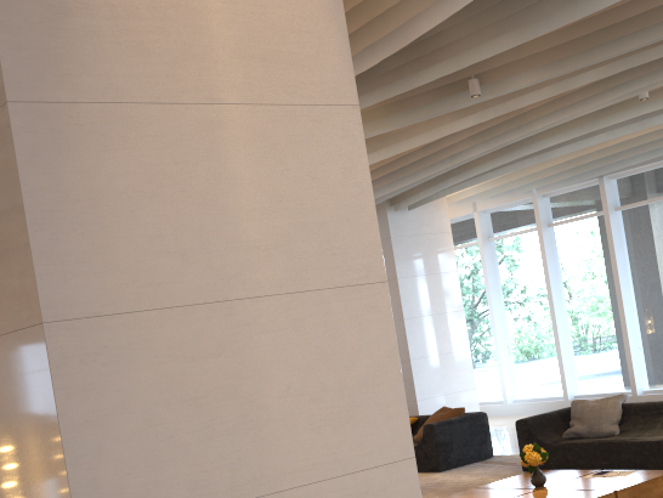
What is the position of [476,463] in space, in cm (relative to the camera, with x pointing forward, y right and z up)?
(1251, 171, -253)

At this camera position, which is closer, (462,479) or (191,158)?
(191,158)

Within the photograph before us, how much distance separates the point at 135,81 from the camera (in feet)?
11.0

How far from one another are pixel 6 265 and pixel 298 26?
127cm

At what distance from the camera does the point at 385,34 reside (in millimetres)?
7021

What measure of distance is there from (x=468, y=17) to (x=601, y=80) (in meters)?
2.79

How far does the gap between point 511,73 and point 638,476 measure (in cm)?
341

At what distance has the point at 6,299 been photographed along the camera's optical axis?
3.25 metres

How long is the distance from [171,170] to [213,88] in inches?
12.7

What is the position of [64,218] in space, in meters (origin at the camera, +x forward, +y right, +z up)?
(3.14, -0.76, 0.09)

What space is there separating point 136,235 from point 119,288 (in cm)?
17

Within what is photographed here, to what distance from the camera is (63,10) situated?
325 centimetres

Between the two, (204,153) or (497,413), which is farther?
(497,413)

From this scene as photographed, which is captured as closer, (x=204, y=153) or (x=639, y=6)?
(x=204, y=153)

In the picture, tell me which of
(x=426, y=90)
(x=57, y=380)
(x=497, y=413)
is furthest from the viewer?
(x=497, y=413)

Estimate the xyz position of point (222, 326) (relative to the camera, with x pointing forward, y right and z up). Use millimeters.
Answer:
(3374, -338, -242)

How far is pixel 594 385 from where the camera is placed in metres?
16.7

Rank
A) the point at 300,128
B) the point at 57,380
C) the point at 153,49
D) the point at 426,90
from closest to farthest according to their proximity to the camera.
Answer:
the point at 57,380, the point at 153,49, the point at 300,128, the point at 426,90

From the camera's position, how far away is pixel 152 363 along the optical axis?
322 cm

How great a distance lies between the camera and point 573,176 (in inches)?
643

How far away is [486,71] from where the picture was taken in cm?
888

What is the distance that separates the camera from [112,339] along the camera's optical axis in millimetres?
3158

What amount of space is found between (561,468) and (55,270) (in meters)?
8.46
